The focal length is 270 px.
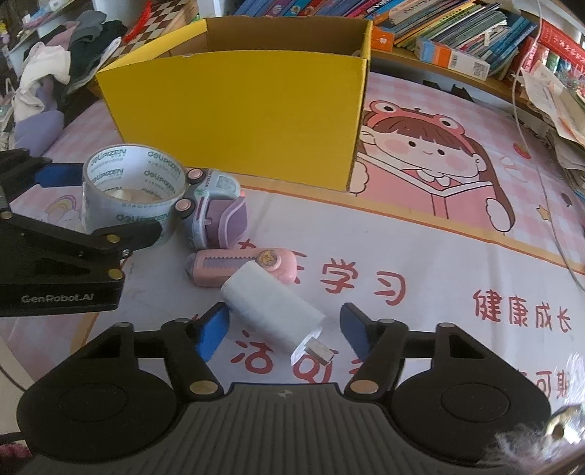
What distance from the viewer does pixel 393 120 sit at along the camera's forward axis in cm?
29.9

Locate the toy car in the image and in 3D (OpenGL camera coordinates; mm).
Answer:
(216,208), at (-45, 23, -177)

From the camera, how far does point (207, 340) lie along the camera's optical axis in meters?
0.10

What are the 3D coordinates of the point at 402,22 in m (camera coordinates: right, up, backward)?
(0.231, 0.431, -0.362)

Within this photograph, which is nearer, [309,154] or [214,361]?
[214,361]

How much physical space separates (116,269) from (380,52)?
1.687 ft

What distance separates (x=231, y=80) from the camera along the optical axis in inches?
6.42

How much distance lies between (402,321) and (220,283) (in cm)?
12.3

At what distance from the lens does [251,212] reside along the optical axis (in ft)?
0.72

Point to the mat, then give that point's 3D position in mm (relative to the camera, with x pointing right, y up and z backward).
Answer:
(439,238), at (128, 5, -199)

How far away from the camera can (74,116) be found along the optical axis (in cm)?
38.2

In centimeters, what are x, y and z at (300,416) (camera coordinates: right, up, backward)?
(0.3, -3.4, -4.6)

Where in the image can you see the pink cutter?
(222,274)

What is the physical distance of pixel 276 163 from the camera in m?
0.22

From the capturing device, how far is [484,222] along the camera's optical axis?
0.679 ft

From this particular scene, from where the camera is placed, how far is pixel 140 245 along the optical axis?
14.8cm

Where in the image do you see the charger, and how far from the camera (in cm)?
(272, 312), 12.8 cm

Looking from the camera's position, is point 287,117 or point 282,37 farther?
point 282,37

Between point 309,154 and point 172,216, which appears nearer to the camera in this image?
point 172,216

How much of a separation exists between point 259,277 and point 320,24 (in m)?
0.33

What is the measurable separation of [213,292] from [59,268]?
108mm
